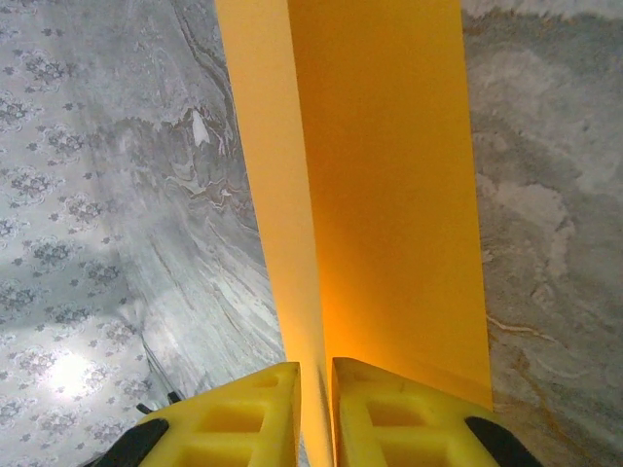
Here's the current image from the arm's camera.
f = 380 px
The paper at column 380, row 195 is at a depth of 0.090 meters.
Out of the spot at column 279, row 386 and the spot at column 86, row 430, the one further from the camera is the spot at column 86, row 430.
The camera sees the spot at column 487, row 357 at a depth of 0.085 meters.
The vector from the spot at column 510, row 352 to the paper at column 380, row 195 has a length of 0.044 meters.
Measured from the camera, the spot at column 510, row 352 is 0.080 meters away.
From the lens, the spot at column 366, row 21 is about 0.081 meters away.
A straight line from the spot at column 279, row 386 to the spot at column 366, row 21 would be 0.078 meters long.
